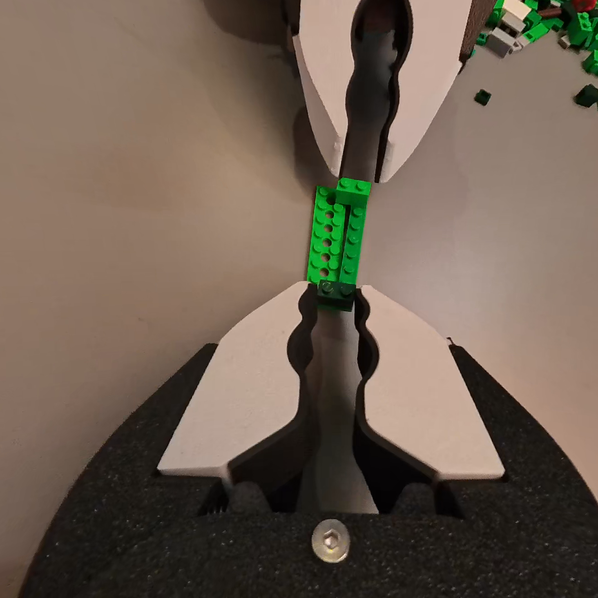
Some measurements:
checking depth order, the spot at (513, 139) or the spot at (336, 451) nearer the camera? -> That would be the spot at (336, 451).
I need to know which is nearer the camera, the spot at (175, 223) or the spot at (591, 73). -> The spot at (175, 223), it seems.
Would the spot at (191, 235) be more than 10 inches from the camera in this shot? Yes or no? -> no
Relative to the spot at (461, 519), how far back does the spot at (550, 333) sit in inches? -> It's 4.2 inches deeper.
